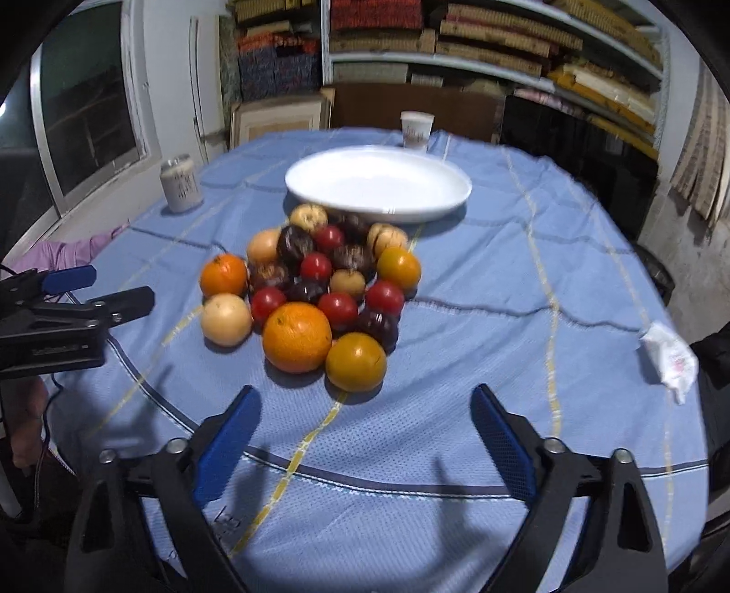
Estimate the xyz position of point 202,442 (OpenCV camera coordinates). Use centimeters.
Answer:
(-4.9, 4.0, 6.7)

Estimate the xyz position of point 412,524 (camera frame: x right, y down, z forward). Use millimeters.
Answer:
(24, 112, 115)

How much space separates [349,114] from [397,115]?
24.9 cm

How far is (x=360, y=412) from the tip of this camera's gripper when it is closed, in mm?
46

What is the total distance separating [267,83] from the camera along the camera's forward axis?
3.903 feet

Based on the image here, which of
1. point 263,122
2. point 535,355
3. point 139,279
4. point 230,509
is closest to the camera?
point 230,509

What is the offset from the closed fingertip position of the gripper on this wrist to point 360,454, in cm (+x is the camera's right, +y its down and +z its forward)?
(-0.5, 4.6, 1.8)

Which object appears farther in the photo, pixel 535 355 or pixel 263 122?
pixel 263 122

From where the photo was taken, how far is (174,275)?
26.3cm

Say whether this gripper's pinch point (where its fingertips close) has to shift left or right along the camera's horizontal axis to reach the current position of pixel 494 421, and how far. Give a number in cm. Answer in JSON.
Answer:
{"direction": "right", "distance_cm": 4.2}

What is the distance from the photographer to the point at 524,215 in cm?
32.8

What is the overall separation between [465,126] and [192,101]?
4.777ft

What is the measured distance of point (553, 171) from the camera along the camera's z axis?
0.50 meters

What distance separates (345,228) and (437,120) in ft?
4.16

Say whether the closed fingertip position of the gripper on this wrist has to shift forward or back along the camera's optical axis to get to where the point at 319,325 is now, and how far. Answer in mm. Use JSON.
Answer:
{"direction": "forward", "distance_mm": 47}

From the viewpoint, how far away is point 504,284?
253 mm

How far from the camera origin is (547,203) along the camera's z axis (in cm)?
38.1

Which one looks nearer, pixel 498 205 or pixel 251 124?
pixel 498 205

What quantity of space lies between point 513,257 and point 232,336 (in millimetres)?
291

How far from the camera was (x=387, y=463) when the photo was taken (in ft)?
0.47

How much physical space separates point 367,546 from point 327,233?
0.25 metres

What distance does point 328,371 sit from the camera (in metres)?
0.17

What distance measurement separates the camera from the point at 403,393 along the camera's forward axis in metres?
0.18

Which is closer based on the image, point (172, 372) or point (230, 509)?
point (230, 509)

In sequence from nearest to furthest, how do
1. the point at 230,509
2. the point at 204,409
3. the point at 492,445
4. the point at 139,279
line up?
the point at 492,445
the point at 230,509
the point at 204,409
the point at 139,279

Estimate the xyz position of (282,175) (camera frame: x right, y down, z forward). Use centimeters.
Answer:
(-15.0, -23.9, 44.1)

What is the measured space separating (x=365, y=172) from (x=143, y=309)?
39.0cm
